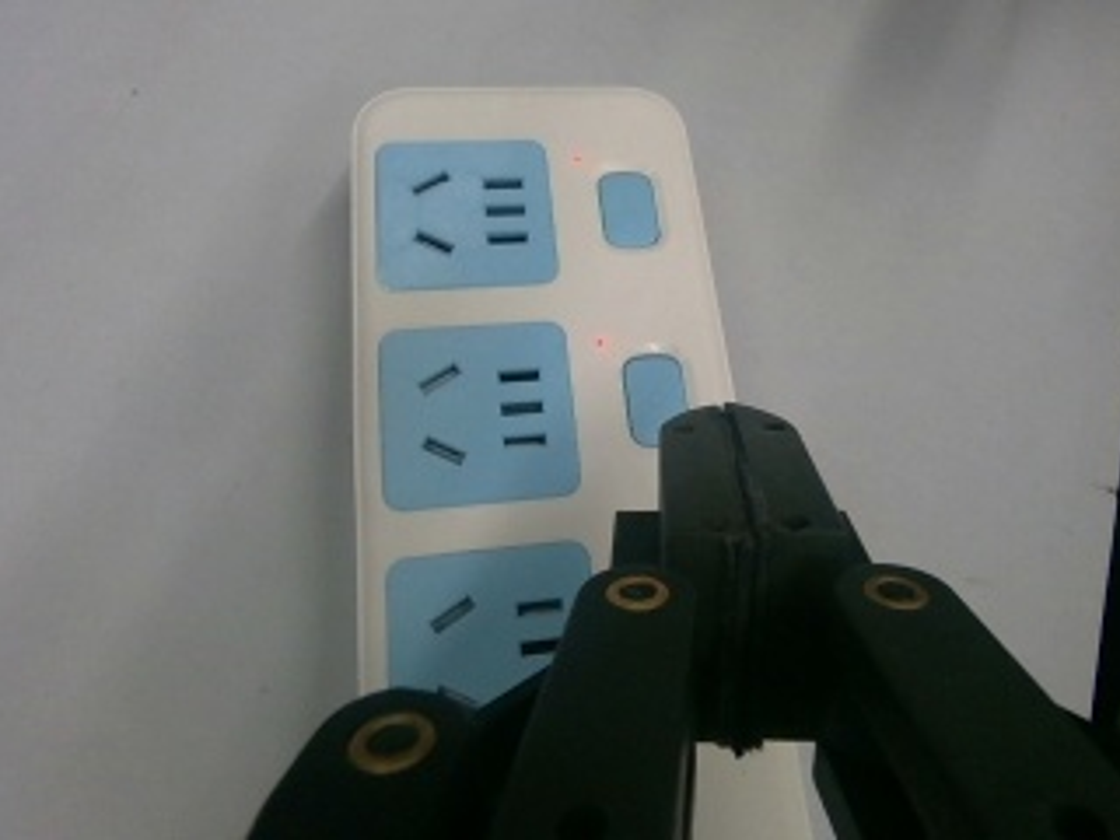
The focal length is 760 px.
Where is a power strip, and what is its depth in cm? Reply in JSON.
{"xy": [540, 323], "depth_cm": 14.1}
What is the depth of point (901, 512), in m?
0.169
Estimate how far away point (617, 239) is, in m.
0.150
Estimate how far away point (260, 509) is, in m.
0.152
